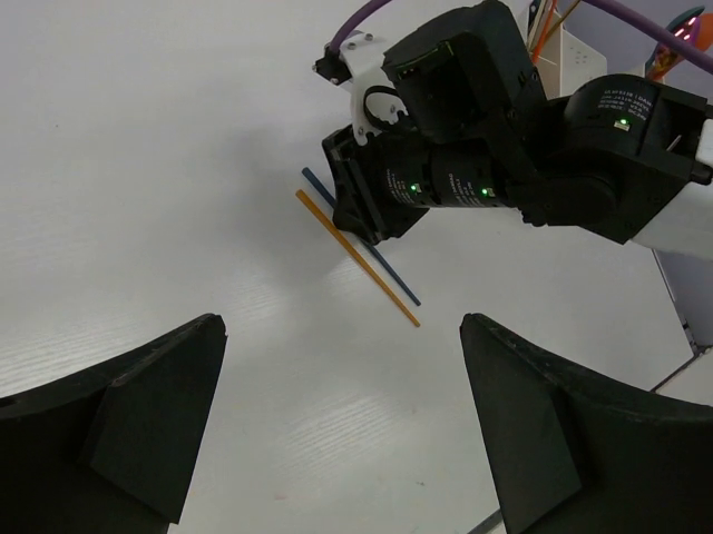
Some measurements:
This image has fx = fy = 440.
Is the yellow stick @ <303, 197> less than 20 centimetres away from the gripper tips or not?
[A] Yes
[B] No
B
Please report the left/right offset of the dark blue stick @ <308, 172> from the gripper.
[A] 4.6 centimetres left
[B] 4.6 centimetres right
A
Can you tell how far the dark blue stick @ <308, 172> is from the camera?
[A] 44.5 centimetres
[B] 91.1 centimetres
A
